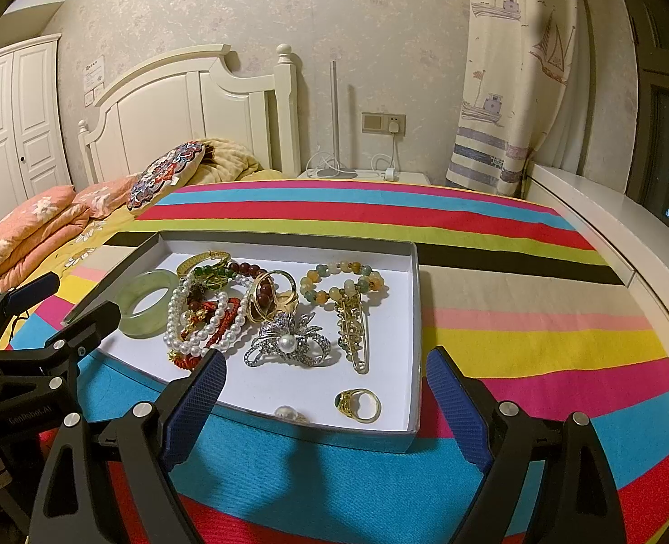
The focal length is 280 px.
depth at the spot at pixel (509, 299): 22.2 cm
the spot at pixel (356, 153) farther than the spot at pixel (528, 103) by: 69.6 cm
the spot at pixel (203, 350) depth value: 17.1 cm
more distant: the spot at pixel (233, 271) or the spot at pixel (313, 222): The spot at pixel (313, 222)
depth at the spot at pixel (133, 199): 81.1 cm
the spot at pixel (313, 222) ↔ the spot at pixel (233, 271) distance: 14.4 cm
